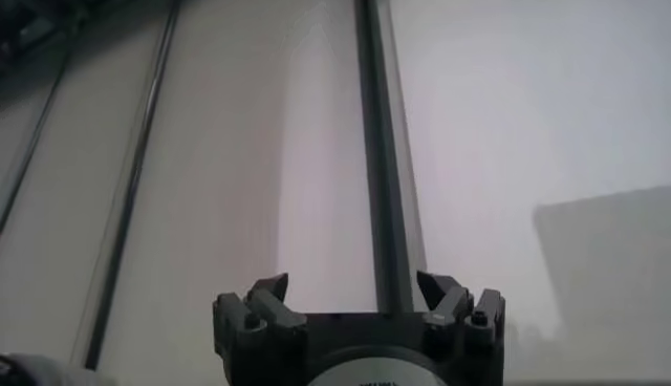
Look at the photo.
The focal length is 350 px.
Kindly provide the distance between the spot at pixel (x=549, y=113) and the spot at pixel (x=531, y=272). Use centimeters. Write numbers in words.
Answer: Forty-nine centimetres
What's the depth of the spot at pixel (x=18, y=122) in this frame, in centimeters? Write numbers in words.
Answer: Two hundred twenty-seven centimetres
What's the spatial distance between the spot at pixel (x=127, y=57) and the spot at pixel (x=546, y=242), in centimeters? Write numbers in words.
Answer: Two hundred thirty-two centimetres
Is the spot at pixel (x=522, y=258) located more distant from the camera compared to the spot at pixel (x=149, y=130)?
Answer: No
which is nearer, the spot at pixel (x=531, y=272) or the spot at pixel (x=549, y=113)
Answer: The spot at pixel (x=531, y=272)
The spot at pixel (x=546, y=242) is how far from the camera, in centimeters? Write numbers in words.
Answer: Eighty-nine centimetres
